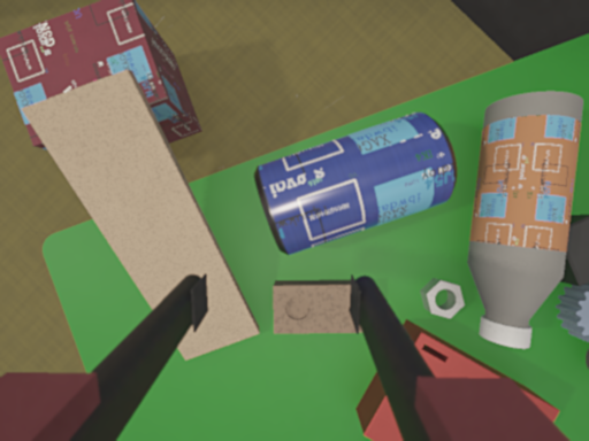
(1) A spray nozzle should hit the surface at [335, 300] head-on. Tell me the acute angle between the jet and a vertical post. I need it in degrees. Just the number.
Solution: 0
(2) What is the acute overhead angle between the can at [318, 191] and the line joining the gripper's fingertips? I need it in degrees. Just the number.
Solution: 19
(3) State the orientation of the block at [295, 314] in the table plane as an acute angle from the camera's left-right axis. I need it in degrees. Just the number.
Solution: 1
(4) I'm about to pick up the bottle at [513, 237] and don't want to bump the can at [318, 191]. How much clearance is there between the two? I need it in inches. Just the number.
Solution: 1.1
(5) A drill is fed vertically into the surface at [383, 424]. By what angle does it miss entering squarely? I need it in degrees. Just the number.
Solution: 0
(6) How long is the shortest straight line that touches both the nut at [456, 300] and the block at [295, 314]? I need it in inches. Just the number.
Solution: 2.0
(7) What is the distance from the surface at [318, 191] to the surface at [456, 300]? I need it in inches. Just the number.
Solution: 5.7
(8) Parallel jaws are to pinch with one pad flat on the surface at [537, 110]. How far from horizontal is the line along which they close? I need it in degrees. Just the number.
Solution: 63
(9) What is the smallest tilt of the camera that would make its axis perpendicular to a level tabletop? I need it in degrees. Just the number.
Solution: 0
